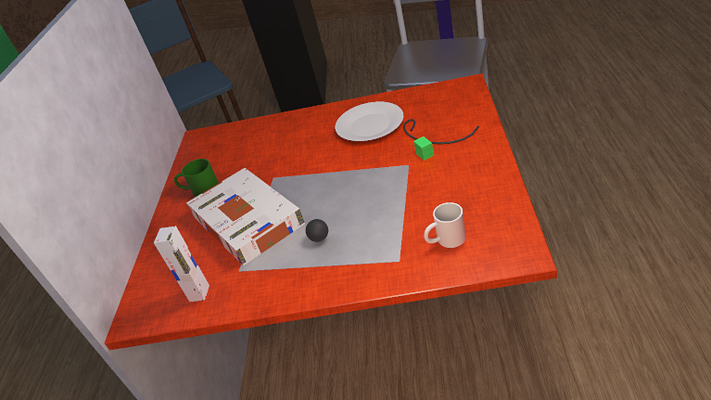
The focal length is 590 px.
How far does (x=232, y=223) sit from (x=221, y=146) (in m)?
0.492

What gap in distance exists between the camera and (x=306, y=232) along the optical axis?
4.753 ft

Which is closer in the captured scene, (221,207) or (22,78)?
(22,78)

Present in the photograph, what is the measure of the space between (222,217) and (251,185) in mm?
135

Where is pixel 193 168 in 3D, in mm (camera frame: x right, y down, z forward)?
(-475, -92, 1747)

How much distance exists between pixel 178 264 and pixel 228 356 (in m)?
0.853

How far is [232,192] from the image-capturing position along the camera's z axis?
1.618m

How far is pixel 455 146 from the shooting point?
1.654 meters

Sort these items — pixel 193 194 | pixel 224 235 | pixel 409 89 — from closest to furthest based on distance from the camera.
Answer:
1. pixel 224 235
2. pixel 193 194
3. pixel 409 89

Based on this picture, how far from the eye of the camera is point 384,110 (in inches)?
73.31

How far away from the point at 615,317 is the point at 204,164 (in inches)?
57.53

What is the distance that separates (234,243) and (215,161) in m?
0.492

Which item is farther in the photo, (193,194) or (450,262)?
(193,194)

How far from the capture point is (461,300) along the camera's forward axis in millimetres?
2214

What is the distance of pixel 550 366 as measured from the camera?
6.312 ft

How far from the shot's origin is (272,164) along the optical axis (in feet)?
5.851

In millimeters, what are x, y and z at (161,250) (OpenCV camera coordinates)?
(-422, 109, 1301)

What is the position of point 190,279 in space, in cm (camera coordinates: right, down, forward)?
(-37.6, 18.2, 136.0)

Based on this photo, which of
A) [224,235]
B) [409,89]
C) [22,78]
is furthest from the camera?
[409,89]

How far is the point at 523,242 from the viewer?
132.0 centimetres

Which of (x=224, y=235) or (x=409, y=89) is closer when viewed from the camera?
(x=224, y=235)

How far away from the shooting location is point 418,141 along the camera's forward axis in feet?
5.352

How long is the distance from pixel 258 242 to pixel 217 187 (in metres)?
0.277
